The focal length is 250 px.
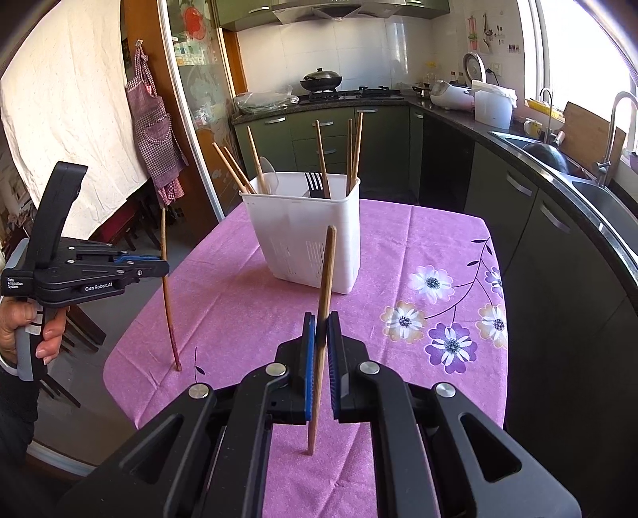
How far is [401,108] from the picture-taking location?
4.623 feet

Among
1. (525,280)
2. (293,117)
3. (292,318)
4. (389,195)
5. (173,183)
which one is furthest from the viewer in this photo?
(389,195)

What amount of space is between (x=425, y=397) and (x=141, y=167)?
1.539 metres

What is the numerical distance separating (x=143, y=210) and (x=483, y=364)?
2.290 m

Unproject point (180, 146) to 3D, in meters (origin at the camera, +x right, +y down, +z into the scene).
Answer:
(-0.773, -0.660, 1.117)

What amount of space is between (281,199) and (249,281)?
0.182 meters

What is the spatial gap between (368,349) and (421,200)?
5.265 ft

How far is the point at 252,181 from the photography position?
0.312m

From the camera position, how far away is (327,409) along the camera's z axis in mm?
239

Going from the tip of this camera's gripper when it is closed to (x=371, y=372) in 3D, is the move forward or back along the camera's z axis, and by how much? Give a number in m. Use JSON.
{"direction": "back", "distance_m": 0.053}

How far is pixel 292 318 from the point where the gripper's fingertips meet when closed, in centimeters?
21.3

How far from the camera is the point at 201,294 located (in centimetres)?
39.2

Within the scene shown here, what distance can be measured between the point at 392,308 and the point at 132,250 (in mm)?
2499

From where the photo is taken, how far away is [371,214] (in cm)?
49.1

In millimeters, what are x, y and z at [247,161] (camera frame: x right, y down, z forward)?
(-541, -788, 1745)

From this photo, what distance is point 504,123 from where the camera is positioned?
2.554 ft

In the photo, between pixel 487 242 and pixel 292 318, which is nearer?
pixel 292 318

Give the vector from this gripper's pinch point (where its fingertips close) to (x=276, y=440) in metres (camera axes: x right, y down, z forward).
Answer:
(-0.045, 0.158, 0.085)

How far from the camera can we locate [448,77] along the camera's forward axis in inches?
50.79

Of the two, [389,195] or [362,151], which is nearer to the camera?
[362,151]

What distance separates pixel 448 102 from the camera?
1.025m

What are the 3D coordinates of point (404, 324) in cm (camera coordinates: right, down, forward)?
(11.5, 8.1, 30.1)

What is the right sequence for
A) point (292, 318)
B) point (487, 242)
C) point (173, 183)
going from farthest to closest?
point (173, 183), point (487, 242), point (292, 318)

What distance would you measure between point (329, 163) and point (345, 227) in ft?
5.462

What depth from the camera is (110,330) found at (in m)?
1.250

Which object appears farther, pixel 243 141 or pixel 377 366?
pixel 243 141

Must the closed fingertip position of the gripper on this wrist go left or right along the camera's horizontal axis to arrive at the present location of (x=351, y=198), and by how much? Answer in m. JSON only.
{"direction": "right", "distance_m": 0.034}
